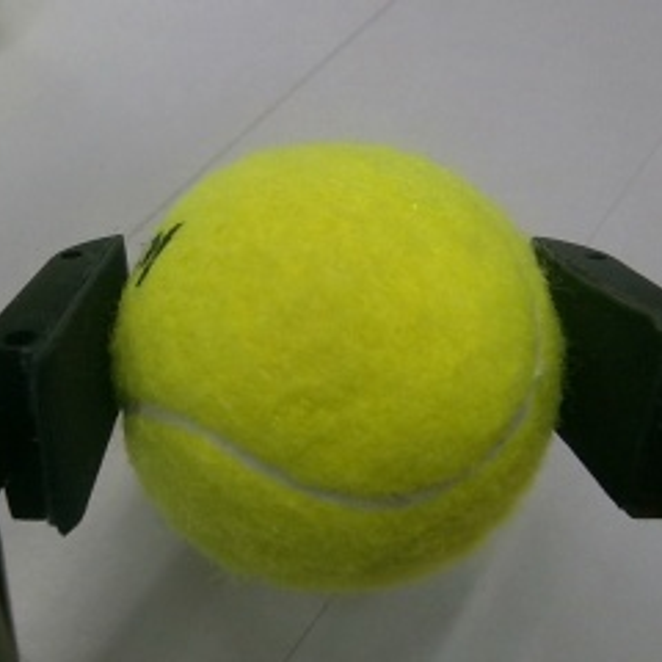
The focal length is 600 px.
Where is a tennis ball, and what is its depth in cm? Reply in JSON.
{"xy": [337, 343], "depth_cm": 7.5}
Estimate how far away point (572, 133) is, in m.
0.176
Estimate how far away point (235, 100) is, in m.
0.172
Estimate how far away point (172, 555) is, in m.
0.124
